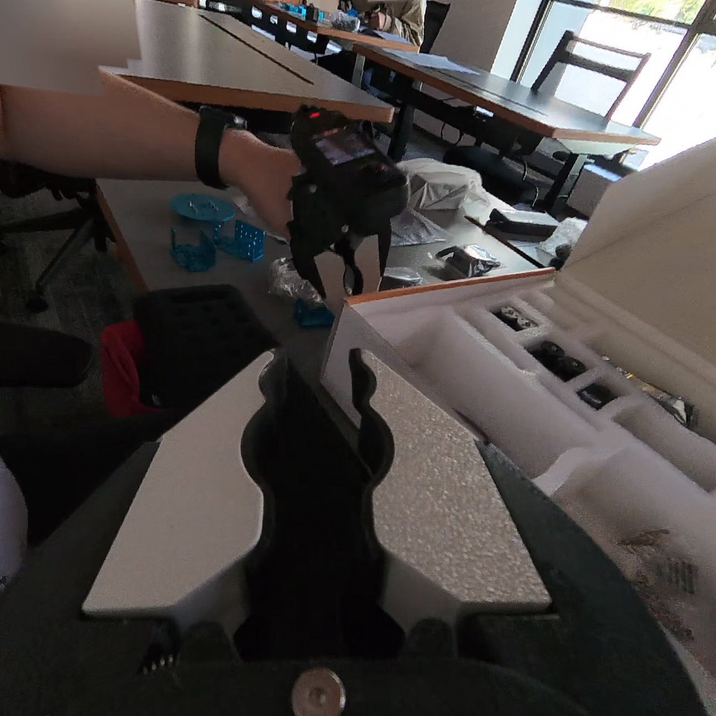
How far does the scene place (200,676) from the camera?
1.88 inches

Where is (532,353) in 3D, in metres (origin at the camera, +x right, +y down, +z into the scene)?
(0.153, -0.001, 0.405)

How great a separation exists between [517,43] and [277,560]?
4.677 m

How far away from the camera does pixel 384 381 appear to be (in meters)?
0.115

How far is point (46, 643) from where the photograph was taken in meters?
0.053

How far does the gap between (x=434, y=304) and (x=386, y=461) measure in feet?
1.073

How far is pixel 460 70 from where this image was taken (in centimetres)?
223.7

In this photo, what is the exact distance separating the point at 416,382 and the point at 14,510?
0.995ft

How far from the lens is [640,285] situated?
485 millimetres

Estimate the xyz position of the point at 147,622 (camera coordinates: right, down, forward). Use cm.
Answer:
(-3.0, 3.7, 5.7)

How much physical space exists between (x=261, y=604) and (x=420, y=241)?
0.576 metres

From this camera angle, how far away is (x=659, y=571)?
0.299 m

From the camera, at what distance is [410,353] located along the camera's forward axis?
401 mm

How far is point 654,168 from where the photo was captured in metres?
0.484

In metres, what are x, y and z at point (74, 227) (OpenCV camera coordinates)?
(-1.024, -0.461, 1.550)

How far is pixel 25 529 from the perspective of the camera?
12.19 inches
